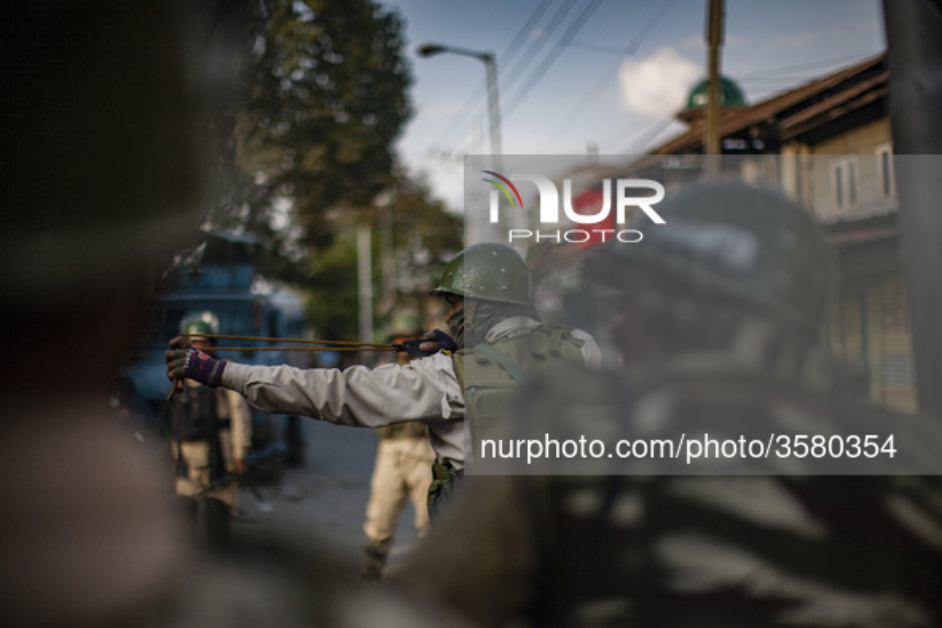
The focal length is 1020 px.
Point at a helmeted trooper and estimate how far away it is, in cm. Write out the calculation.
Position in the image: (429, 376)
Opposite edges: (171, 376), (588, 335)
Size in pixels = √((588 − 171)² + (376 − 335)²) = 419 px
Actual size ≈ 119.6 cm
Depth = focal length × actual size ÷ size in pixels = 1020 × 119.6 ÷ 419 = 291.2 cm
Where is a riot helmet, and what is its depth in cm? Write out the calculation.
Position in the image: (486, 274)
Opposite edges: (442, 273), (528, 276)
Size in pixels = √((528 − 442)² + (276 − 273)²) = 86 px
Actual size ≈ 25.7 cm
Depth = focal length × actual size ÷ size in pixels = 1020 × 25.7 ÷ 86 = 304.8 cm
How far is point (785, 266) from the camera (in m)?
1.89
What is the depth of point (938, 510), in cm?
186.6
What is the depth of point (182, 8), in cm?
164.9
